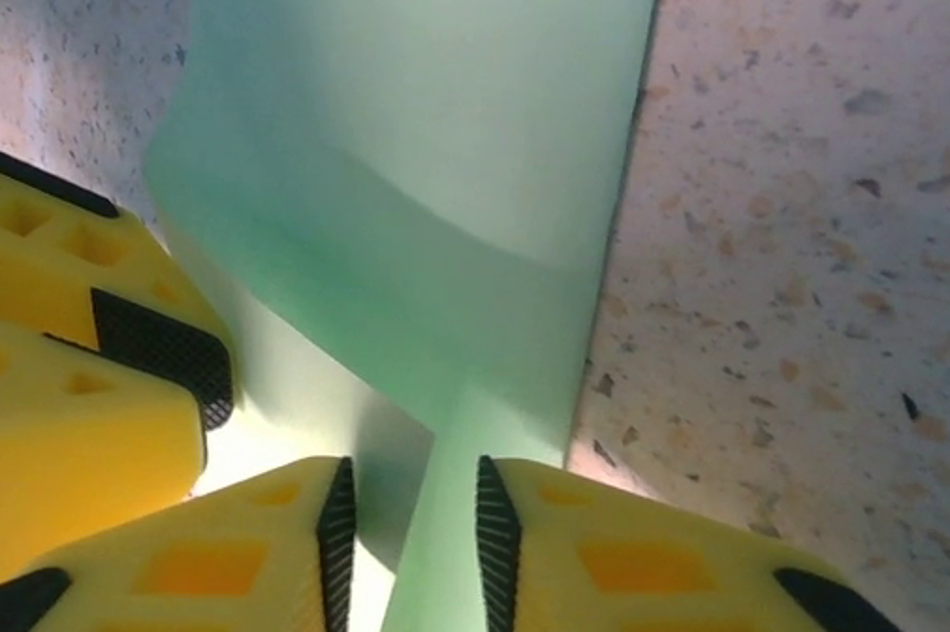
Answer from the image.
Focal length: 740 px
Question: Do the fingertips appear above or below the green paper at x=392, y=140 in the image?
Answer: Below.

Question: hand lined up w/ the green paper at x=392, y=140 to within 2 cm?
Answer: No.

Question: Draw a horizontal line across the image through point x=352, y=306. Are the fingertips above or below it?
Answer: Below.

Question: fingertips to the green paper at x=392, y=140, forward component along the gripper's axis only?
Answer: Approximately 0.040 m.

